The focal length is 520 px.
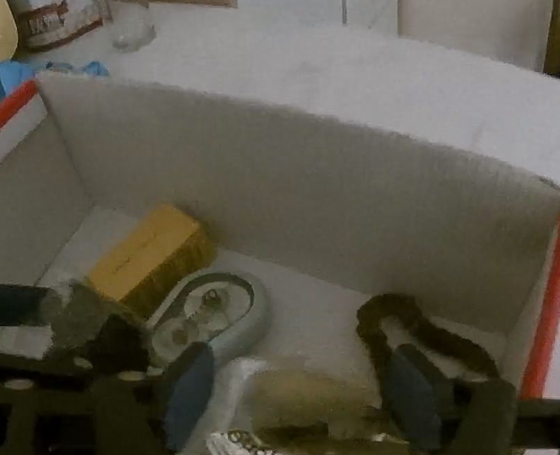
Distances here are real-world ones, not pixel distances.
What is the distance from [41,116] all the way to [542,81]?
361mm

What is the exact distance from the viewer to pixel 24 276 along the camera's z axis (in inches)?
11.35

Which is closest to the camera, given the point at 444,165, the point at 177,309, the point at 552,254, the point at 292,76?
the point at 552,254

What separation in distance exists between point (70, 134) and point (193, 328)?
0.451 ft

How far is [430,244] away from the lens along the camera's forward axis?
213 millimetres

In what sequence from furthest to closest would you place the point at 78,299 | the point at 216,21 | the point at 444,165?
1. the point at 216,21
2. the point at 78,299
3. the point at 444,165

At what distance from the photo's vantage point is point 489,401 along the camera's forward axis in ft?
0.27

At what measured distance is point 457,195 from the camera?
0.19 m

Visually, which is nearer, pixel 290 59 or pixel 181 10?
pixel 290 59

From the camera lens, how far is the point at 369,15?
35.34 inches

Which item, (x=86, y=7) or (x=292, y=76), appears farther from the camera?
(x=86, y=7)

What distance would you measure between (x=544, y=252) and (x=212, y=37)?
376mm

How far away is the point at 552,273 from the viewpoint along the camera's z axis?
0.475ft

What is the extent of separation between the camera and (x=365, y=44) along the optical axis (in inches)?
16.53

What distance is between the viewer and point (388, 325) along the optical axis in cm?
24.1

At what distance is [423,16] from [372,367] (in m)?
0.99

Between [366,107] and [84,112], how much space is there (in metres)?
0.20

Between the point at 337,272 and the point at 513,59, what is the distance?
0.96m

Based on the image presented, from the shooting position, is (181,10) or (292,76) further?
(181,10)

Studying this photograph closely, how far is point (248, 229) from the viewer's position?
0.891 feet

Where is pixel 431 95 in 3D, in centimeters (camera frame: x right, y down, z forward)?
(11.2, -9.9, 36.6)

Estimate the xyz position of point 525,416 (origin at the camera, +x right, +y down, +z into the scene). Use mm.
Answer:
(45, 35, 83)

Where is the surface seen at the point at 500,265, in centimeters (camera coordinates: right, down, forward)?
(9.0, 1.5, 19.8)
